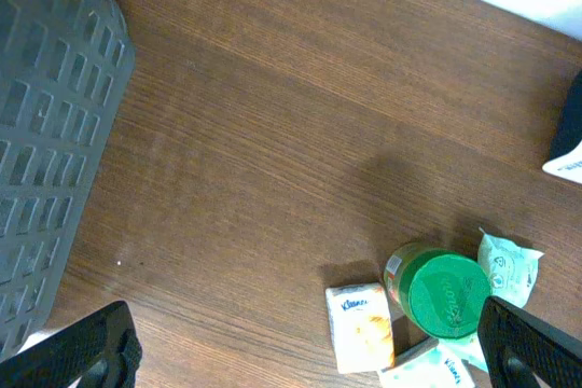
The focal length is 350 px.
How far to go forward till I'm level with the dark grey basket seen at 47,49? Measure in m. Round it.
0.16
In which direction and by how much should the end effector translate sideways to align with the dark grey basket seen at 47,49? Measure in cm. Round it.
16 to the left
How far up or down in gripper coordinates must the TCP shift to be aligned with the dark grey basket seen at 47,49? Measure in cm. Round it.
6 up
